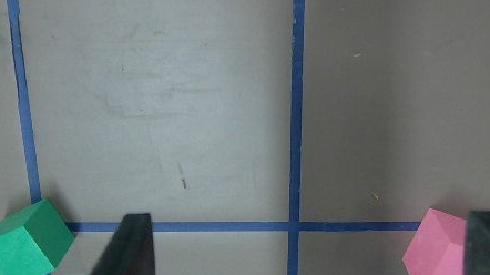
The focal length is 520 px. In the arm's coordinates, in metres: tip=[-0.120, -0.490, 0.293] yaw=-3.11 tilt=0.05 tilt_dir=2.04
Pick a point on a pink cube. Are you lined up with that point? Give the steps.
Pink cube: pixel (432, 257)
Where the gripper would land: (284, 58)
Error right in the image ≈ 0.124 m
Error up in the image ≈ -0.167 m
Image right, in the arm's axes = (cos(yaw), sin(yaw)) = (cos(-3.11), sin(-3.11)) = (-1.000, -0.032)
Image up, in the arm's axes = (-sin(yaw), cos(yaw)) = (0.032, -1.000)
Move = error right × image right + error up × image up = 0.124 × (-1.000, -0.032) + (-0.167) × (0.032, -1.000) = (-0.129, 0.163) m
New position = tip + move = (-0.120, -0.490) + (-0.129, 0.163) = (-0.249, -0.327) m
Length of the move = √((-0.129)² + 0.163²) = 0.208 m
Lined up (within 0.02 m)? 0.208 ≥ 0.02, so no
